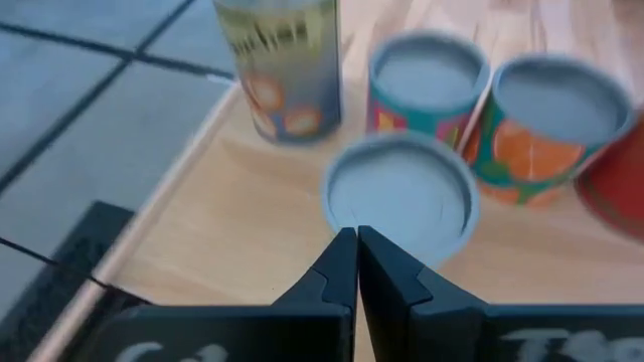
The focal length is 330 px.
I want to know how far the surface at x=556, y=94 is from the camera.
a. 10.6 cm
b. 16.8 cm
b
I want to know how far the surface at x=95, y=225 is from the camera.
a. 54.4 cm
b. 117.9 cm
a
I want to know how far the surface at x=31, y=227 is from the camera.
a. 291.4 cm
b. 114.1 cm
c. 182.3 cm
b
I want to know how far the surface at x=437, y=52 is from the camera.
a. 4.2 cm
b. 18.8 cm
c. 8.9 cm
b
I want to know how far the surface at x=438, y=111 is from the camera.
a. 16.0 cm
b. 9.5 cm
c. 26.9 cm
a
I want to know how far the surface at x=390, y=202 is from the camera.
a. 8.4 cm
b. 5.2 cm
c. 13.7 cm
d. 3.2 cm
c
